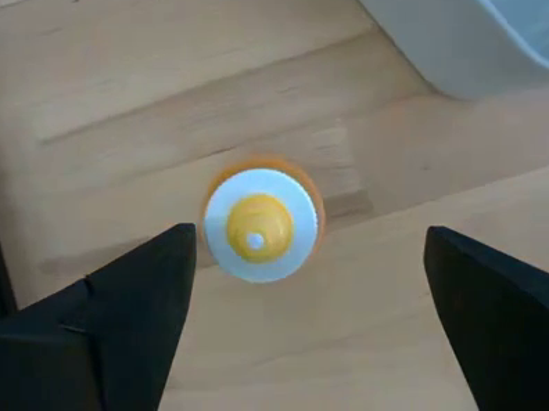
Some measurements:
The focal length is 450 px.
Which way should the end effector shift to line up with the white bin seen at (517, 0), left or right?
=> Right.
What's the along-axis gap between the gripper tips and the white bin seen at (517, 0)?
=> Approx. 11.6 cm.
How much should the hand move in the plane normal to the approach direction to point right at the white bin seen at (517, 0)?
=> 10.1 cm to the right, 5.7 cm up.
